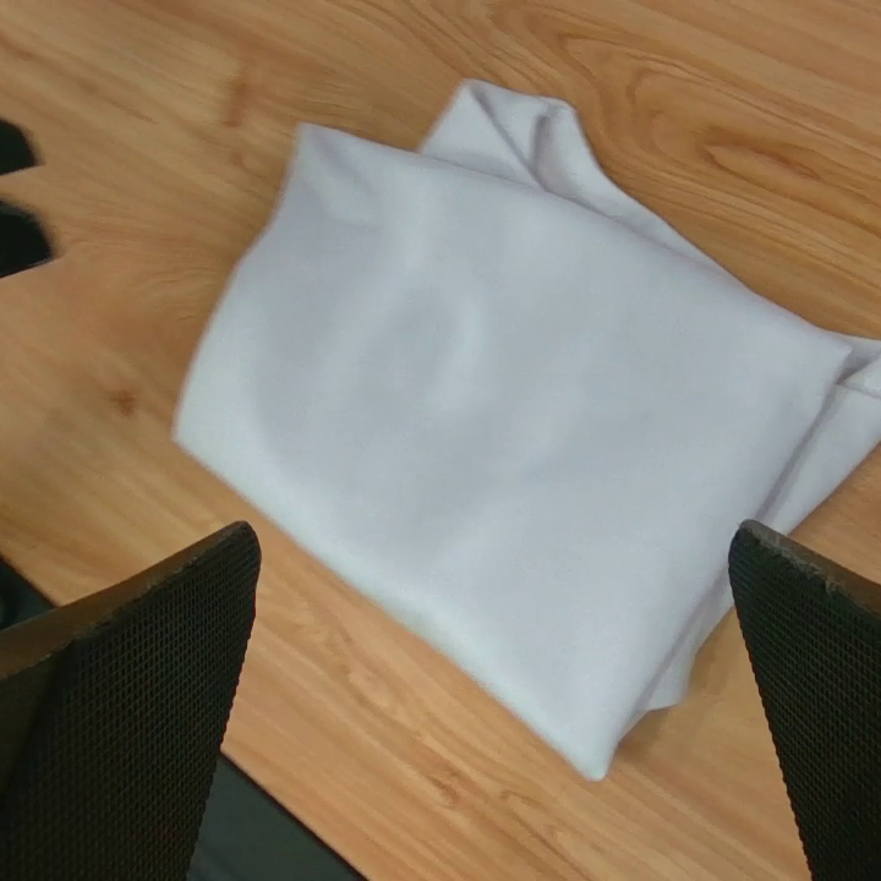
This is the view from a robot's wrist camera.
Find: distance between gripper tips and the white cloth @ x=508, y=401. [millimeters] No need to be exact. 179
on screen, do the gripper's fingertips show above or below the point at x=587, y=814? above
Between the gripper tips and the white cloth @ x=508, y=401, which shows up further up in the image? the white cloth @ x=508, y=401
